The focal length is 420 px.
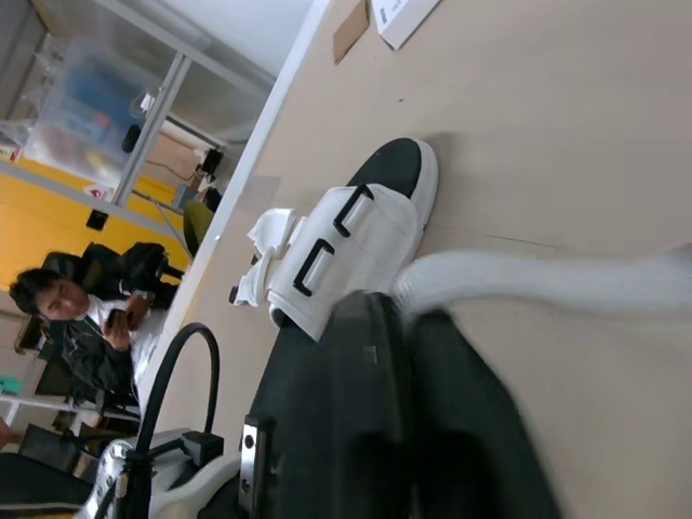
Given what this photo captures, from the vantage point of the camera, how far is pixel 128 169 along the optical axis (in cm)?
115.8

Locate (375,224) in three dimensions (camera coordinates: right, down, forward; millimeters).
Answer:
(17, -22, 251)

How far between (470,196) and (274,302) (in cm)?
13.4

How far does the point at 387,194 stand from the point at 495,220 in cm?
6.4

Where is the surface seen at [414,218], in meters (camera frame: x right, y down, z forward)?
(0.041, -0.026, 0.255)

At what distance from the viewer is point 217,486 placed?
7.85 inches

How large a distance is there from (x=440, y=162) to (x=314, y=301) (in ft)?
0.42

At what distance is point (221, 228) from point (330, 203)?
50.8 cm

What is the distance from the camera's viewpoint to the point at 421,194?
26.0 cm

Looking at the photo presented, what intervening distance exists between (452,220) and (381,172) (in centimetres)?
6.2

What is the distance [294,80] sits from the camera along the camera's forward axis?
68.4 centimetres

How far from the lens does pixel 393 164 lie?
280 millimetres

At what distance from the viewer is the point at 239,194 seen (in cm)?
70.7

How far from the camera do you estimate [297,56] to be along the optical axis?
2.453 feet

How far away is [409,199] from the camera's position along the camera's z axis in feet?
0.83

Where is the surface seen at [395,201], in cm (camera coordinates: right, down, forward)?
(2.9, -3.6, 25.2)

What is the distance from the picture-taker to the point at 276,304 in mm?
256
